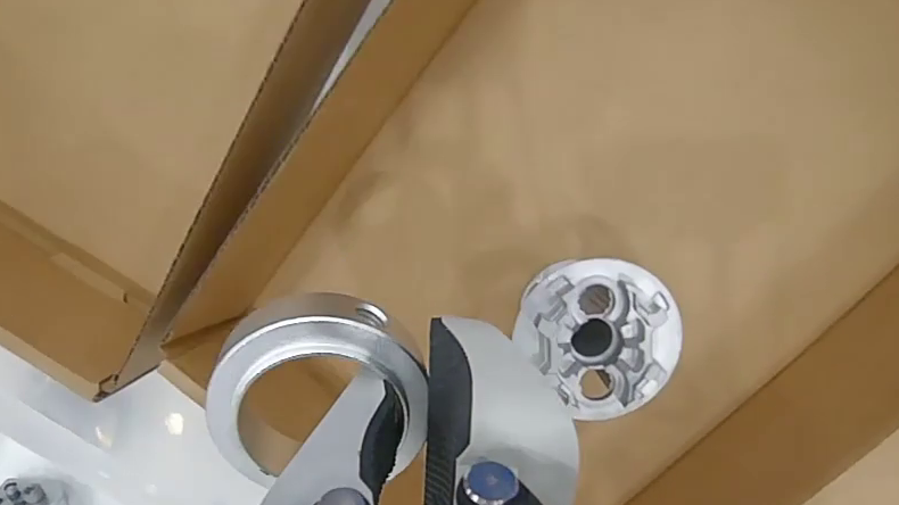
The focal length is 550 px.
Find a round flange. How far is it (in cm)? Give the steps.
Pixel: (598, 323)
Endpoints: (551, 265), (655, 396)
Span in the image = √((655 - 551)² + (396 - 265)²) = 167 px
True span ≈ 6.1 cm
Depth = focal length · true span / span in the image = 550 · 6.1 / 167 = 20.1 cm
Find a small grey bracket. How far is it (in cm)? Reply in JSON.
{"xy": [31, 498], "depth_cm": 29.0}
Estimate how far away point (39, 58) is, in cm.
24.0
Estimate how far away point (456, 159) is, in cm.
23.0
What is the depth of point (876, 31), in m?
0.19
